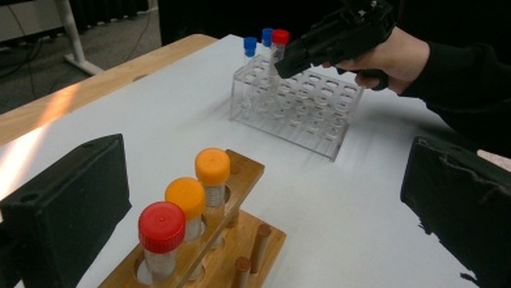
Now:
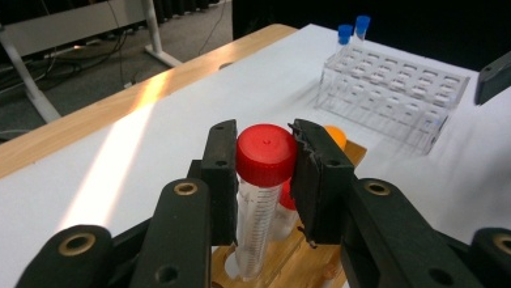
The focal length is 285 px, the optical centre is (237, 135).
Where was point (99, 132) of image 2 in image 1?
out of view
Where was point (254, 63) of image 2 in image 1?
[170, 75]
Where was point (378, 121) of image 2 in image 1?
[289, 131]
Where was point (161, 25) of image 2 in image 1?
[84, 32]
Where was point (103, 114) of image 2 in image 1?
out of view
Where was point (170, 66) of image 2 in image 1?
[95, 76]
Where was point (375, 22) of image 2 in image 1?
[296, 33]
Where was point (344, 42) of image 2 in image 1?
[250, 54]
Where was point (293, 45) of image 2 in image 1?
[212, 55]
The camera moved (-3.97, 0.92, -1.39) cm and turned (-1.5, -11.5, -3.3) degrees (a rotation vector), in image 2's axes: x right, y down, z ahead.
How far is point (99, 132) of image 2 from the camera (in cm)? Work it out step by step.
In image 1: out of view, so can't triangulate
Estimated depth ≈ 37.4 cm
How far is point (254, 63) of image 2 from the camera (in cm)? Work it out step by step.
In image 1: (170, 75)
Lens distortion: small
Corrected for the turn = (170, 75) rotated by (1.5, 11.5, 3.3) degrees = (232, 67)
Disparity in x = 232 − 254 = -22 px
Pixels from centre = 232 − 237 = -5 px
Depth = (focal length × move right − pixels from centre × move ahead) / disparity = (285 × (-3.97) − (-5) × (-1.39)) / (-22) = (-1131.45 − 6.95) / (-22) = -1138.4 / (-22) = 51.7 cm
